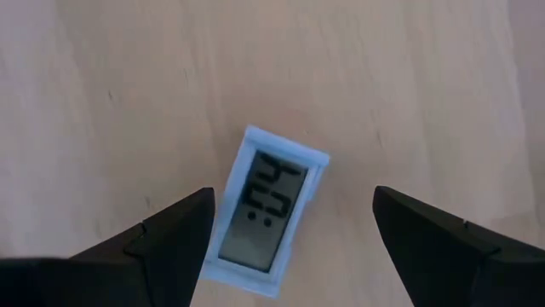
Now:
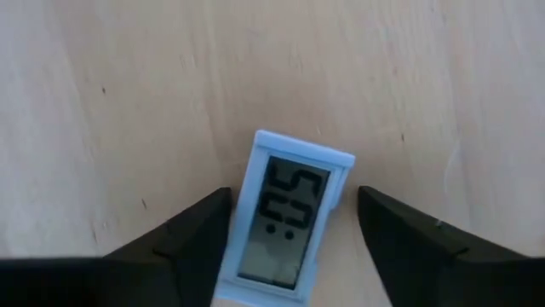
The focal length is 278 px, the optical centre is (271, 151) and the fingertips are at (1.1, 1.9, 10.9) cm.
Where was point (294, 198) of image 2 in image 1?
[275, 190]
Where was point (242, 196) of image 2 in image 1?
[229, 184]
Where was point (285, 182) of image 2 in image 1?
[268, 174]
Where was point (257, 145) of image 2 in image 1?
[246, 139]
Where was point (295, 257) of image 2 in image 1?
[271, 243]
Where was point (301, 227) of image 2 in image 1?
[279, 216]
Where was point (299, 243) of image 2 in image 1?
[276, 230]
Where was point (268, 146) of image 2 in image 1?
[256, 140]
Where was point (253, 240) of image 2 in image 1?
[235, 225]
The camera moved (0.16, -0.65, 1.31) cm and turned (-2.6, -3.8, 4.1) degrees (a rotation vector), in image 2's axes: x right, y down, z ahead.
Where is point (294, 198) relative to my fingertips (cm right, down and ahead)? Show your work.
In image 1: (275, 190)
Lens distortion: small
Corrected for the turn = (275, 190) rotated by (2.6, 3.8, -4.1) degrees = (296, 176)
Shift in y = 176 - 198 = -22 px
Pixels from centre = 176 - 151 = 25 px
Depth = (focal length × move down - pixels from centre × move ahead) / shift = (278 × (-0.65) - 25 × 1.31) / (-22) = (-180.7 - 32.75) / (-22) = -213.45 / (-22) = 9.7 cm
Right of the camera = (x - centre x) × depth / focal length = (294 - 271) × 9.7 / 278 = 0.8 cm
Down from the camera = (y - centre y) × depth / focal length = (198 - 151) × 9.7 / 278 = 1.6 cm
Offset = (right, down, depth) - fingertips = (0.8, 1.6, 9.7) - (1.1, 1.9, 10.9) = (-0.3, -0.3, -1.2) cm
Would closing now pinch that exact spot? yes
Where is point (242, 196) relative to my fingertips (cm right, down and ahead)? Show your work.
In image 1: (229, 184)
Lens distortion: small
Corrected for the turn = (229, 184) rotated by (2.6, 3.8, -4.1) degrees = (250, 173)
Shift in y = 173 - 196 = -23 px
Pixels from centre = 173 - 151 = 22 px
Depth = (focal length × move down - pixels from centre × move ahead) / shift = (278 × (-0.65) - 22 × 1.31) / (-23) = (-180.7 - 28.82) / (-23) = -209.52 / (-23) = 9.1 cm
Right of the camera = (x - centre x) × depth / focal length = (242 - 271) × 9.1 / 278 = -0.9 cm
Down from the camera = (y - centre y) × depth / focal length = (196 - 151) × 9.1 / 278 = 1.5 cm
Offset = (right, down, depth) - fingertips = (-0.9, 1.5, 9.1) - (1.1, 1.9, 10.9) = (-2.0, -0.4, -1.8) cm
Would closing now pinch that exact spot? maybe
